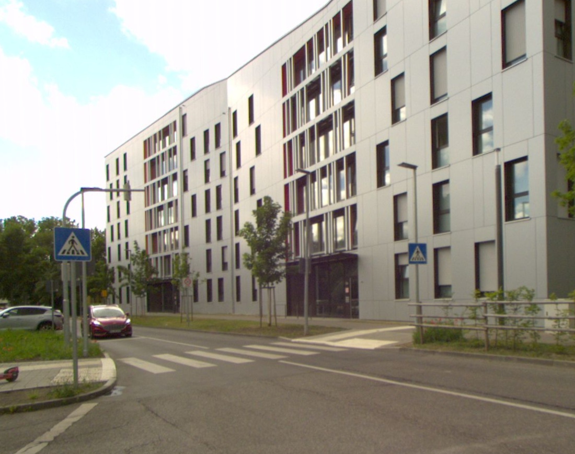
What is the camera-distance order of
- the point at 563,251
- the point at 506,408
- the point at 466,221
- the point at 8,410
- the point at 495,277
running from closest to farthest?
the point at 506,408, the point at 8,410, the point at 563,251, the point at 495,277, the point at 466,221

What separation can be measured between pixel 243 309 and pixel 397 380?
32.1 metres

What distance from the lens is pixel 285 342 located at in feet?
55.9

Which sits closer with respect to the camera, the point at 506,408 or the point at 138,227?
the point at 506,408

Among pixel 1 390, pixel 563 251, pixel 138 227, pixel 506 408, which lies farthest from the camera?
pixel 138 227

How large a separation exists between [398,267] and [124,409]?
56.2 ft

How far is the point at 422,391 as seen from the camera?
7625 mm

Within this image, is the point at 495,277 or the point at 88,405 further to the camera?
the point at 495,277

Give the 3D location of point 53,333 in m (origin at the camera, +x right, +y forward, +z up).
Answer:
(-11.58, 24.10, -5.34)

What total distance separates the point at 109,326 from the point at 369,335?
12826 millimetres

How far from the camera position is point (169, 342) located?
772 inches

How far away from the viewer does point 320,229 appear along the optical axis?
31980 millimetres

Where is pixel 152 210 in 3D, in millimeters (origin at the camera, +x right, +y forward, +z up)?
(-15290, 57316, 1632)

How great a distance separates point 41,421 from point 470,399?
6.56m

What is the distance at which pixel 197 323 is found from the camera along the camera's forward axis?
3115cm

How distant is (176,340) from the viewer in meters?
20.4

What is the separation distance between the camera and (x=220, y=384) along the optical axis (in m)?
9.30

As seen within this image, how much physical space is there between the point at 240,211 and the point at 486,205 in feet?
88.3

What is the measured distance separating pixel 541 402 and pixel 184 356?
1063cm

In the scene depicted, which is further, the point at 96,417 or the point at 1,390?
the point at 1,390

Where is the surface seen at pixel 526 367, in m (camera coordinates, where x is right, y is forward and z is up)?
(4.83, 8.94, -2.79)

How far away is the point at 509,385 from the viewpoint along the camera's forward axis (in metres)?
7.66

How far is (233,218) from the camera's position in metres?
42.6
